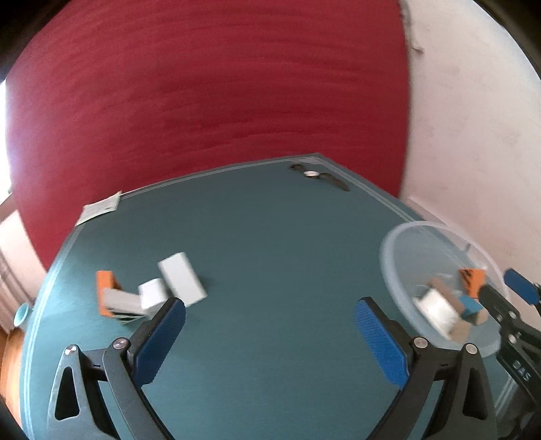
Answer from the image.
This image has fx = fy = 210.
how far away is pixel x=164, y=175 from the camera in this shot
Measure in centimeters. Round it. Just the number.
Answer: 53
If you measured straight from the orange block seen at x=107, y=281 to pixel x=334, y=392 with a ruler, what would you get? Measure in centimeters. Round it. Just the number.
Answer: 27
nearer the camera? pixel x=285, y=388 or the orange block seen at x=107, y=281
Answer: pixel x=285, y=388
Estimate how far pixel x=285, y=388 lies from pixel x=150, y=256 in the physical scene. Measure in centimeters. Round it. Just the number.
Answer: 26
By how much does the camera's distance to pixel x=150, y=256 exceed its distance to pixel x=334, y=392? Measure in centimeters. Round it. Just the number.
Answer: 15
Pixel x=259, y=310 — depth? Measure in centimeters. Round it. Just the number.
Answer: 21
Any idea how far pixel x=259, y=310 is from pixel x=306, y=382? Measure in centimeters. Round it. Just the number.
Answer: 9
